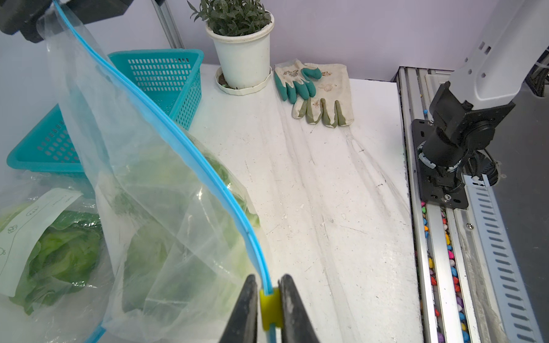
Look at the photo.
From where the camera sits, does the spot at pixel (416, 74) lie nearer than the spot at pixel (279, 199)? Yes or no? no
How far from the camera would you say the spot at pixel (317, 316) is? 11.4 inches
What's the distance to the spot at pixel (353, 271) from the camera position? 12.5 inches
Please tell me the depth of the spot at pixel (357, 122) as seen from the camera. 19.4 inches
The spot at pixel (217, 1) is how far from the camera? 17.7 inches
distance from the spot at pixel (279, 199) to the spot at pixel (317, 316)? 7.1 inches
Where along the depth axis is the spot at pixel (331, 250), counting from the camera? 13.2 inches
